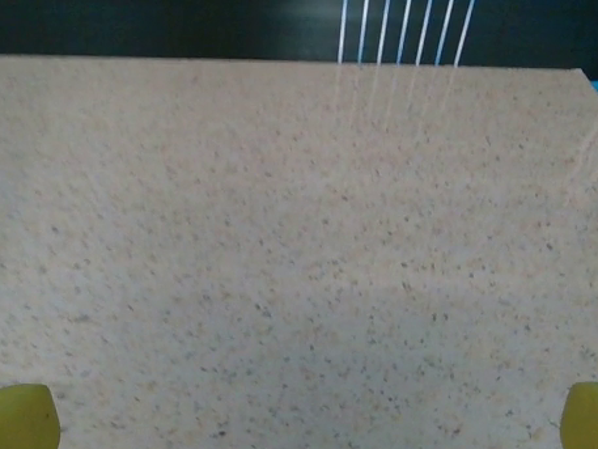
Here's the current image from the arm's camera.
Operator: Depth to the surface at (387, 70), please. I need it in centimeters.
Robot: Looks like 48 centimeters.
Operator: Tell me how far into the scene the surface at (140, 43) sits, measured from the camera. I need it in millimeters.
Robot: It's roughly 470 millimeters from the lens.
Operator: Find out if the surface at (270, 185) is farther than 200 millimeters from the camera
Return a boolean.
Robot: true
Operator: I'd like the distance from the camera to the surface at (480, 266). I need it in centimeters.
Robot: It's about 32 centimeters away.
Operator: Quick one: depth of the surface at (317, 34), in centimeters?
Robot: The depth is 47 centimeters.
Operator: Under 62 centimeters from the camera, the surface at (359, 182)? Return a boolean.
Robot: true
